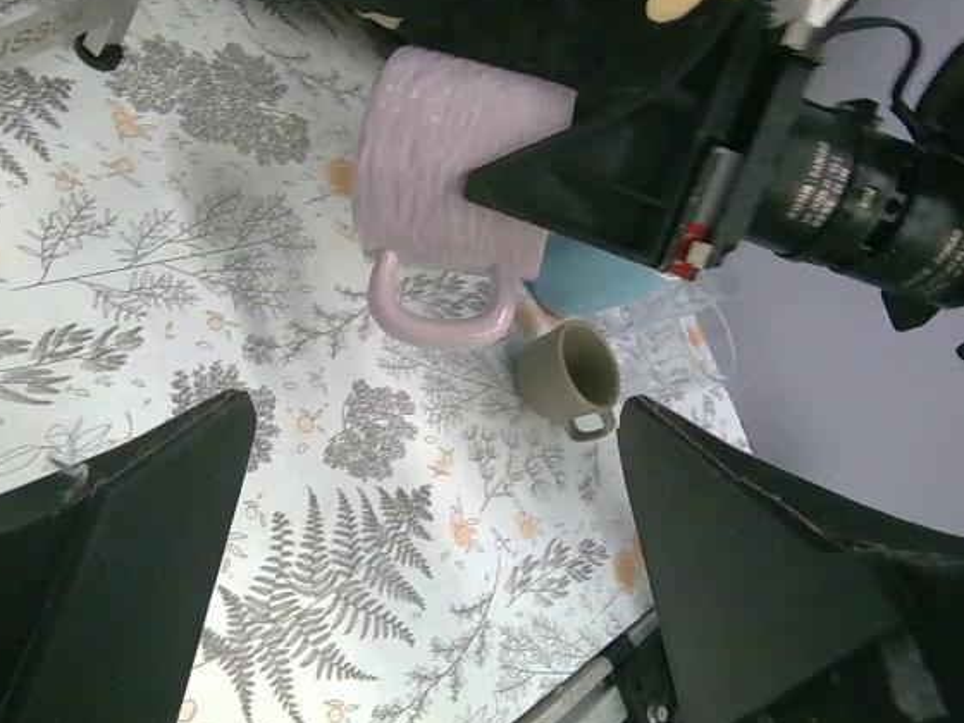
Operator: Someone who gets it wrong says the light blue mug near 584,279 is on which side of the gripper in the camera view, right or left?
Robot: left
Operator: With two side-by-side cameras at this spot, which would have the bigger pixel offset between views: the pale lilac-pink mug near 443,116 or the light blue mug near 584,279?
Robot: the pale lilac-pink mug
